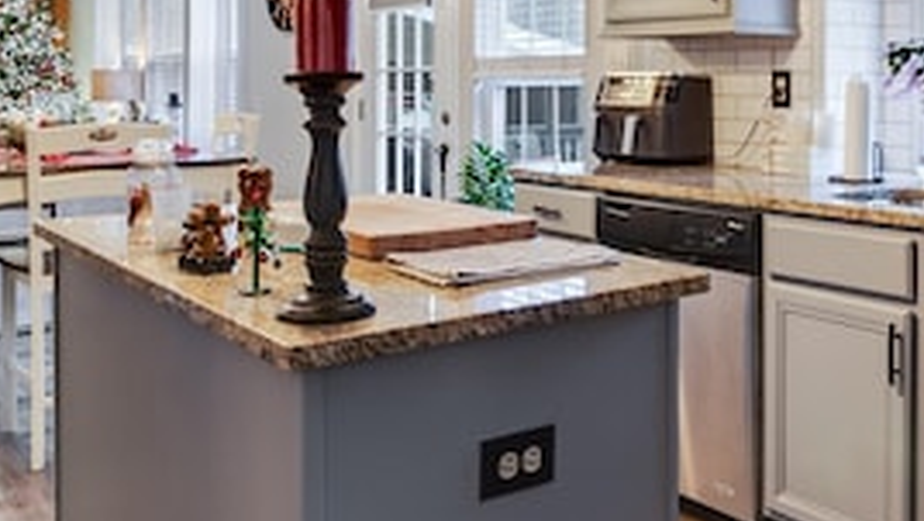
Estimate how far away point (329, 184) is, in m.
1.430
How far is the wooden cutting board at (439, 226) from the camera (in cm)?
193.7
